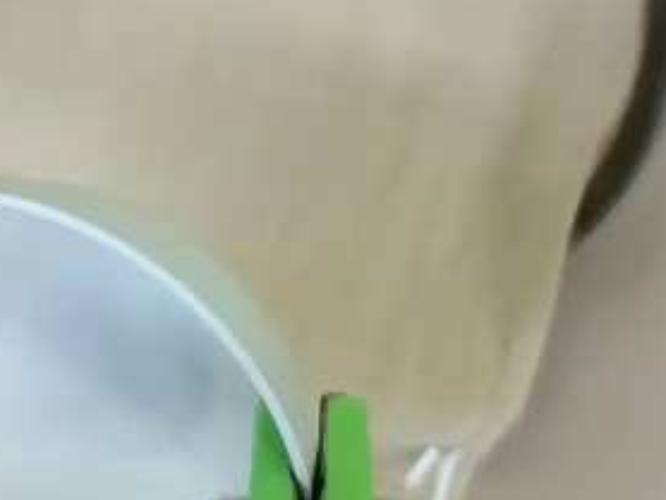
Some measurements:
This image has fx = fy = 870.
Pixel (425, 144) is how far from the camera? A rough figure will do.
32 centimeters
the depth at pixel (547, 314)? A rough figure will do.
31 centimeters
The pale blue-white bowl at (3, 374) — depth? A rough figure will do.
17 centimeters
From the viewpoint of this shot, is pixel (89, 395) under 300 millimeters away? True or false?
True
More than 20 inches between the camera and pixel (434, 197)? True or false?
False
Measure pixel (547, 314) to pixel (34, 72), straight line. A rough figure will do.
21 centimeters
